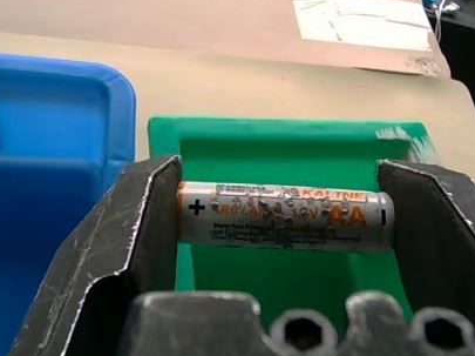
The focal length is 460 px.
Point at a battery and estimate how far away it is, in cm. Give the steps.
Pixel: (284, 216)
Edge pixels: (283, 247), (286, 186)
Size in the image = √((286 − 283)² + (247 − 186)²) = 61 px
Actual size ≈ 1.3 cm
Distance from the camera = focal length × actual size / size in the image = 460 × 1.3 / 61 = 9.8 cm
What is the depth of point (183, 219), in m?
0.099
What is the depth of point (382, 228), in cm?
9.7
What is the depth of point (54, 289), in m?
0.061
